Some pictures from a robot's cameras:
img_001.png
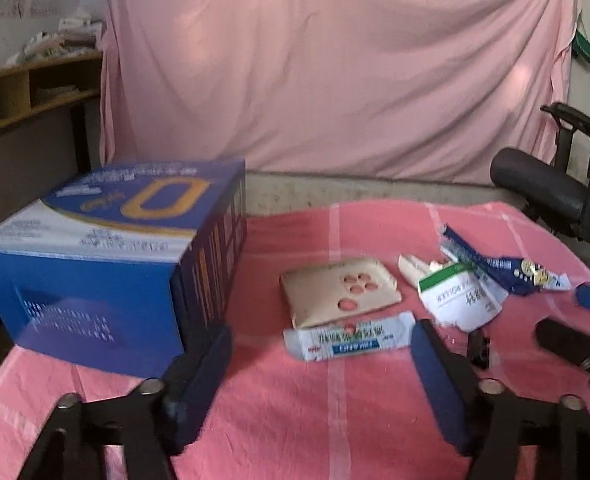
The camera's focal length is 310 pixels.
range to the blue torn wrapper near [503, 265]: 9.0 inches
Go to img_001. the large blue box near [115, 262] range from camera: 4.0 inches
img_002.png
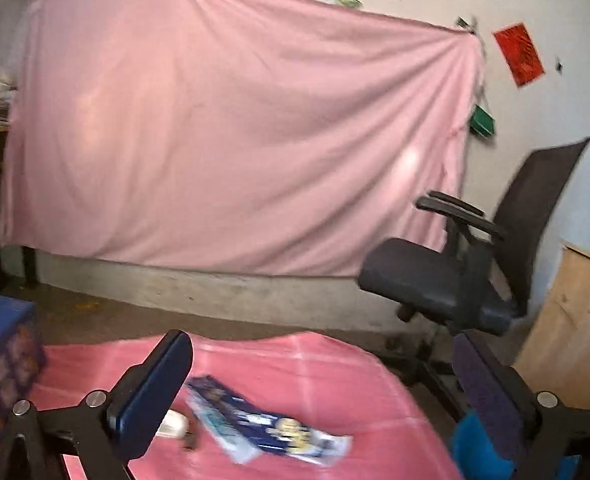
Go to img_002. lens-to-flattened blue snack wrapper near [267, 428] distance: 8.9 inches
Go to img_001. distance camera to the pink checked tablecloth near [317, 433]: 4.8 inches
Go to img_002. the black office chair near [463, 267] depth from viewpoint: 22.3 inches
